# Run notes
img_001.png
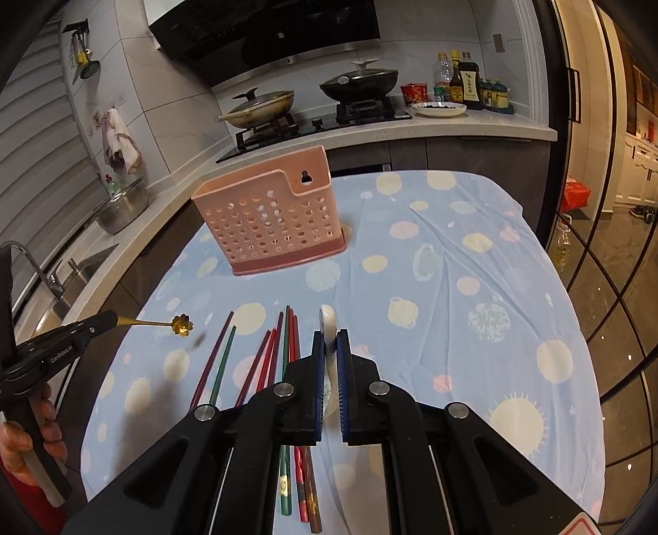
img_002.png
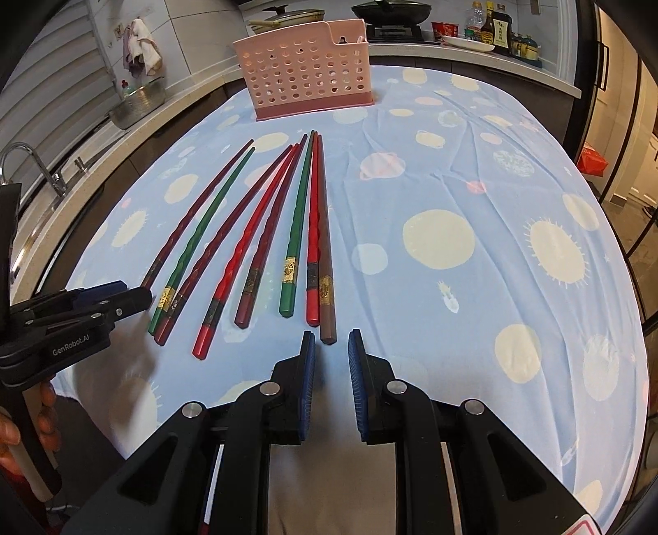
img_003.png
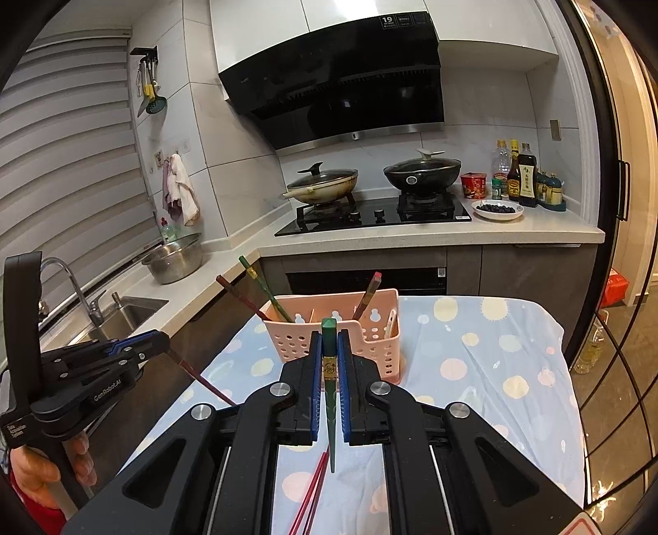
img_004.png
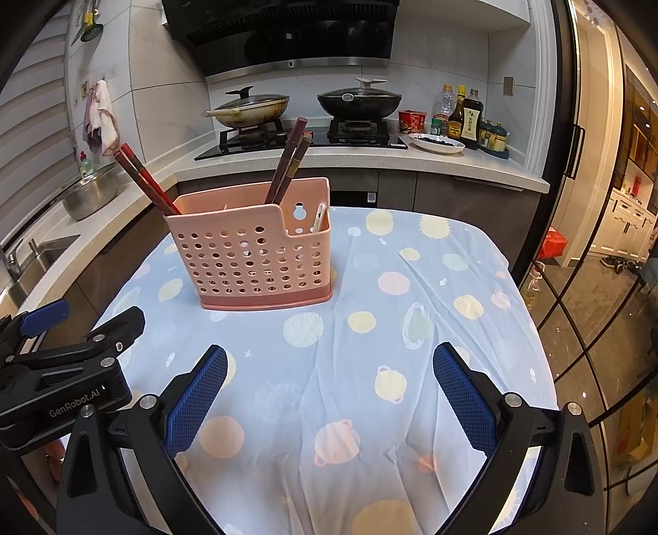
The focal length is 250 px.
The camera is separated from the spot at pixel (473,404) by 7.4 centimetres.
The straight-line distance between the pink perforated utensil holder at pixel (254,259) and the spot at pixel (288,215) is 7.4 centimetres.
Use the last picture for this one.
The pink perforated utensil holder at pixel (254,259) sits 27.1 centimetres from the camera.
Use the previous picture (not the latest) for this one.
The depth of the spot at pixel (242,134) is 102.2 centimetres.
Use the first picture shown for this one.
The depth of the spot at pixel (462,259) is 30.4 centimetres.
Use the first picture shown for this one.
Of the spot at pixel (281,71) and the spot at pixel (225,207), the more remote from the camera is the spot at pixel (281,71).
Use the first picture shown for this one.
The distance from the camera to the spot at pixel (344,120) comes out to 82.3 centimetres.
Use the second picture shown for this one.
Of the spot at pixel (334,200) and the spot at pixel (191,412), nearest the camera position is the spot at pixel (191,412).
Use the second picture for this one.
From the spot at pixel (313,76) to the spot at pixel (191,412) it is 38.2 centimetres.
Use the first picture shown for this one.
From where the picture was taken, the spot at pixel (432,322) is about 25.1 centimetres away.
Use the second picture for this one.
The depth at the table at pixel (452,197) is 18.0 centimetres.
